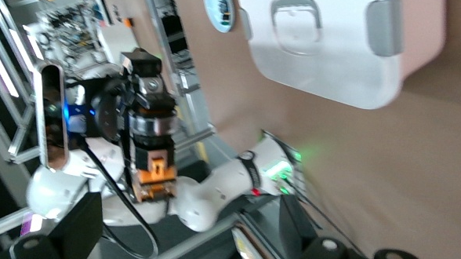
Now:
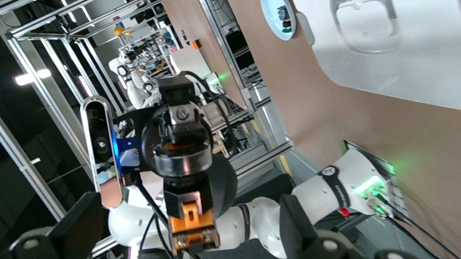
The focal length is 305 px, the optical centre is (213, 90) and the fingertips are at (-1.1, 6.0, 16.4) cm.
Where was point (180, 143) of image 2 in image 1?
[153, 109]
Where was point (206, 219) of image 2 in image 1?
[170, 173]
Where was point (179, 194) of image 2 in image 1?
[149, 150]
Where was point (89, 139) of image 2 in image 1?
[41, 101]
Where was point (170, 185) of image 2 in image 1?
[141, 143]
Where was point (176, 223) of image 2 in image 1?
[144, 175]
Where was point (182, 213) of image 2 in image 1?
[150, 166]
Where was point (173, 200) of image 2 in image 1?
[144, 155]
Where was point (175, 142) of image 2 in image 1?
[149, 107]
